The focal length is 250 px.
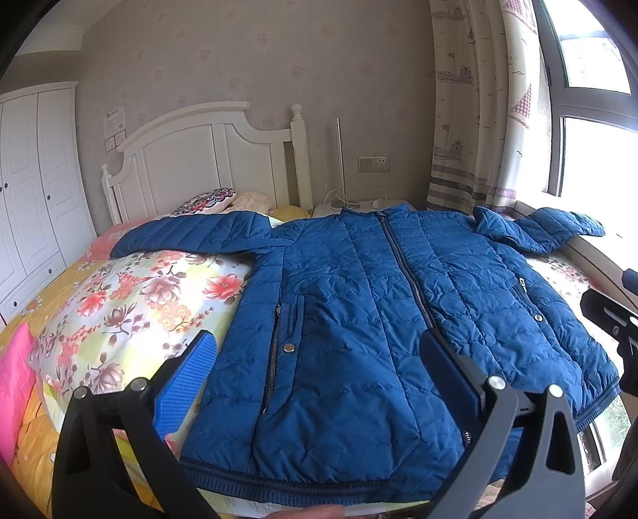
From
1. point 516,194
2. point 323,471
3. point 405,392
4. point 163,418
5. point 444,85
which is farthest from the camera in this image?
point 444,85

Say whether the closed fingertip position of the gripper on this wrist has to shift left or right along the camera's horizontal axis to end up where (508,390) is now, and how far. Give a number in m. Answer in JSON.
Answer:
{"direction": "right", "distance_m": 0.061}

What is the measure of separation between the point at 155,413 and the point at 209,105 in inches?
57.10

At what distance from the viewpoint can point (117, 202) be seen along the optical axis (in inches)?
52.43

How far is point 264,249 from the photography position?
1.529 ft

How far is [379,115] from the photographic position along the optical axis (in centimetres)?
109.6

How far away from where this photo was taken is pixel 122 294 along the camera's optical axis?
1.085ft

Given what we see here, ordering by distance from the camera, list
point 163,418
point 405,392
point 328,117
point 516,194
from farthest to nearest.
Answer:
point 328,117 → point 516,194 → point 405,392 → point 163,418

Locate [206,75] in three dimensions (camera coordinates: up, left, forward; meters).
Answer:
(1.072, 0.637, 0.995)

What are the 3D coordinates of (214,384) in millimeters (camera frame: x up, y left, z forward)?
(-128, 110, 222)

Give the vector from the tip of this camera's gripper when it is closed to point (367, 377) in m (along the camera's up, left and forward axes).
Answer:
(-0.070, -0.045, 0.076)

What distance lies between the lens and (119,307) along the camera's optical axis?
30.3 cm

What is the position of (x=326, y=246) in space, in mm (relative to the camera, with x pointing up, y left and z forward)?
(34, -17, 491)

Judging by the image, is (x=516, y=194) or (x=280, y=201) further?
(x=280, y=201)

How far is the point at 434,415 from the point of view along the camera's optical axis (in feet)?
0.538

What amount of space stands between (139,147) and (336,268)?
5.193 ft

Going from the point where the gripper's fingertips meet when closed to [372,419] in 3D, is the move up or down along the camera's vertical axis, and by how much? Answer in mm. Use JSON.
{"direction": "down", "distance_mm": 93}

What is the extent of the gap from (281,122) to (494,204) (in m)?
1.065

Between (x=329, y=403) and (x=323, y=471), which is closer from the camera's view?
(x=323, y=471)

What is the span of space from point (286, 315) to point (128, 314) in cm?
25.3

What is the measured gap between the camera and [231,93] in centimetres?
105.9

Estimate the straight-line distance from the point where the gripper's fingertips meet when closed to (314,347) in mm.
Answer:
135

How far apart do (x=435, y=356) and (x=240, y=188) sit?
136.6 centimetres

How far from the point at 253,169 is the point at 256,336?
3.790ft

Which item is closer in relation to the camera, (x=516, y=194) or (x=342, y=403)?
(x=342, y=403)

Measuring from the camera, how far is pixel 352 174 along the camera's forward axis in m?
1.259

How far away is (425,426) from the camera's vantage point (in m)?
0.156
